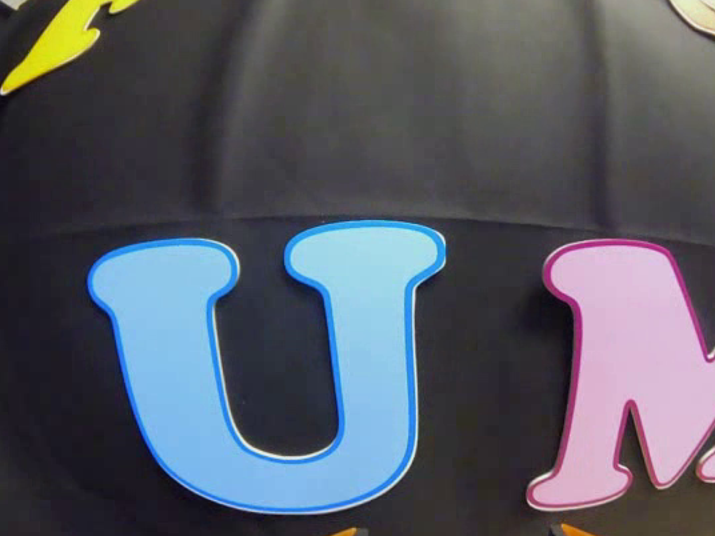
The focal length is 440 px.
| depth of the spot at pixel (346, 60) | 0.368 metres |
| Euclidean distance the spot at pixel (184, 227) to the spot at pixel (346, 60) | 0.226 metres |
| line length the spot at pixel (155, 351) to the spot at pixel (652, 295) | 0.472 metres |
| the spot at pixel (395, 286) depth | 0.353 metres |
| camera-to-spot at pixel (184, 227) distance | 0.378 metres |
